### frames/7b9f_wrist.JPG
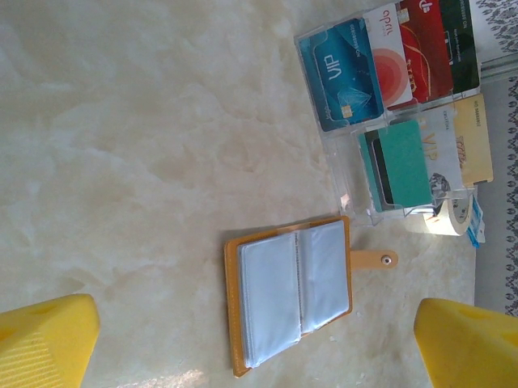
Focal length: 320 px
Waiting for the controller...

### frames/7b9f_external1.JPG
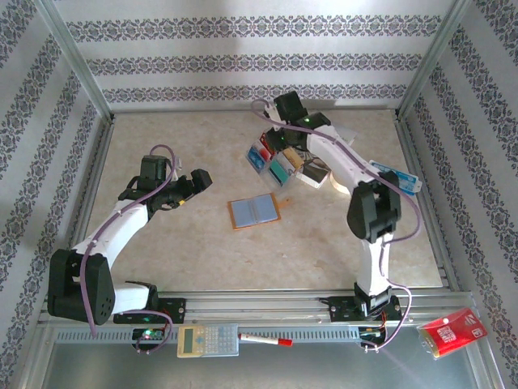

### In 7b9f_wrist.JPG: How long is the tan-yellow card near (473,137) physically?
8.4cm.

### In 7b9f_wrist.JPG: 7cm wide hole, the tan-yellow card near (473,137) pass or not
Yes.

